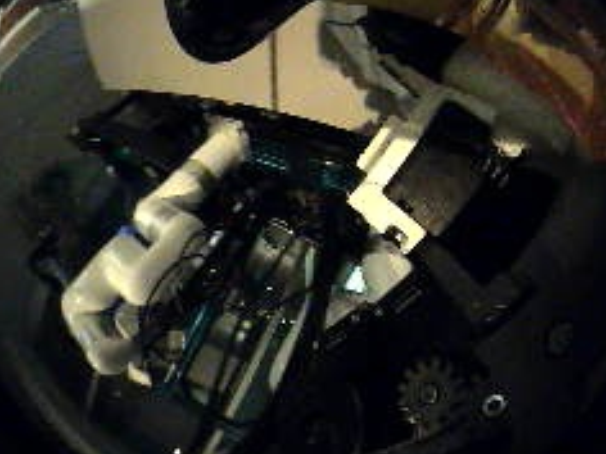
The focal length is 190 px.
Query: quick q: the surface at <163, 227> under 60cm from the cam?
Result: Yes.
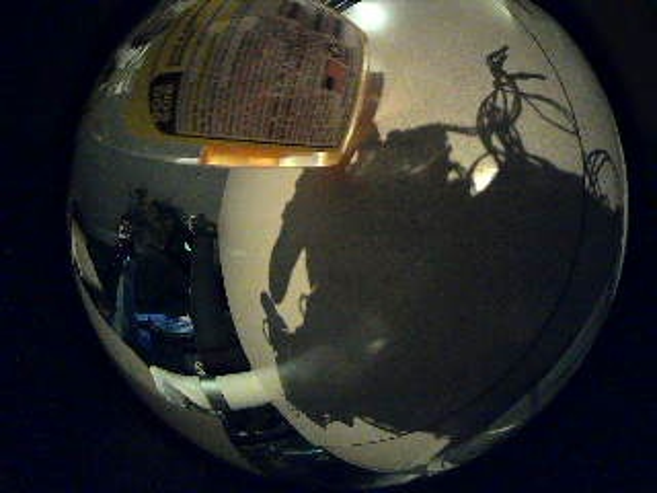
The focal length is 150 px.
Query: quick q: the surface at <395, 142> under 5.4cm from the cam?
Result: No.
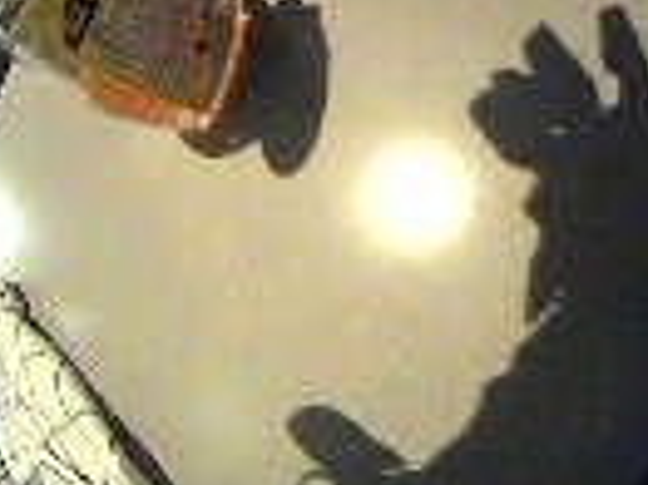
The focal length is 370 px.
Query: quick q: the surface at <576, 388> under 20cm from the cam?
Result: Yes.
